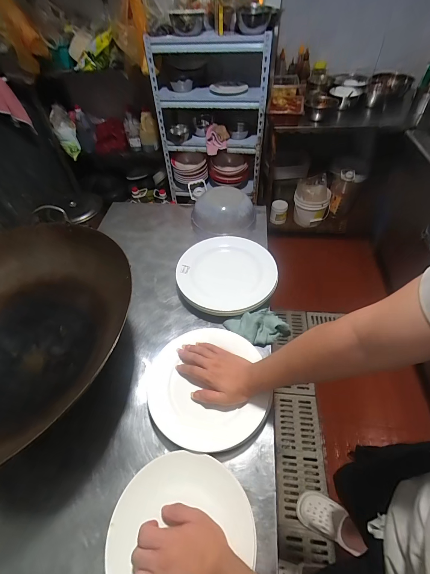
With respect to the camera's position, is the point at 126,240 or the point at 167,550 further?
the point at 126,240

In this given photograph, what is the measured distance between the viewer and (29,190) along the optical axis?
5.657 feet

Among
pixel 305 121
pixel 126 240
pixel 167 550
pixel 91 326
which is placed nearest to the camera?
pixel 167 550

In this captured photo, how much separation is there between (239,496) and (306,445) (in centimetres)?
94.8

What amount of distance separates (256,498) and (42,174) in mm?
2100

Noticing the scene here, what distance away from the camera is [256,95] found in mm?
1432

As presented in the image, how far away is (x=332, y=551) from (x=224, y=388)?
1.037 metres

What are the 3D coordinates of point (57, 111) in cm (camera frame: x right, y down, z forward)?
(-106.0, -117.6, 182.4)

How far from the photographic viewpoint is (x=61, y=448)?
20.67 inches

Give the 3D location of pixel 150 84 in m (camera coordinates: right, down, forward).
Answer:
(-0.348, -1.094, 1.467)

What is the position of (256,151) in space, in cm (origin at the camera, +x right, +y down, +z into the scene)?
(25.6, -82.7, 165.6)

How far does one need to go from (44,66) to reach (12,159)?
22.04 inches

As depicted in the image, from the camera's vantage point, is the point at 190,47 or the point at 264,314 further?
the point at 190,47

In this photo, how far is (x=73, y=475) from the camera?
0.503m

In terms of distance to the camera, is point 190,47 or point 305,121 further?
point 305,121

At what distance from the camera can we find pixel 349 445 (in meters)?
1.298

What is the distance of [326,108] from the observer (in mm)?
1516

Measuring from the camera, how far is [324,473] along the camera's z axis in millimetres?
1179

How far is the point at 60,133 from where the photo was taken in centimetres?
190.9

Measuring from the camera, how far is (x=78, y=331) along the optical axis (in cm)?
66.6

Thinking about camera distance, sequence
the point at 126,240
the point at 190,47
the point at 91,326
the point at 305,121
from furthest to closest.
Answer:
the point at 305,121
the point at 190,47
the point at 126,240
the point at 91,326

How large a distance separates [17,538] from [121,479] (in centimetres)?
18.3

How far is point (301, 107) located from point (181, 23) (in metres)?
0.741
